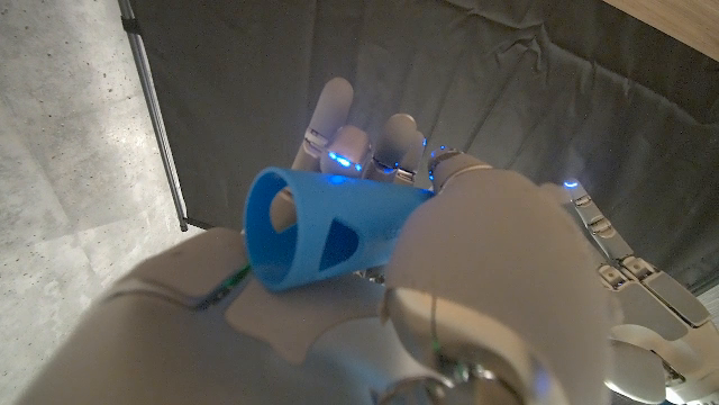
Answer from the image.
Seen from the camera, which is farther off, the spot at column 643, row 43 or the spot at column 143, row 32?
spot at column 143, row 32

what depth is the spot at column 527, row 42 at
(Unit: millimeters)
446

What is the distance between the camera and the spot at column 609, row 159? (Unit: millimeters)
536

Check whether the spot at column 165, row 45 lies at a greater depth than the spot at column 358, row 18. Yes or no?
Yes

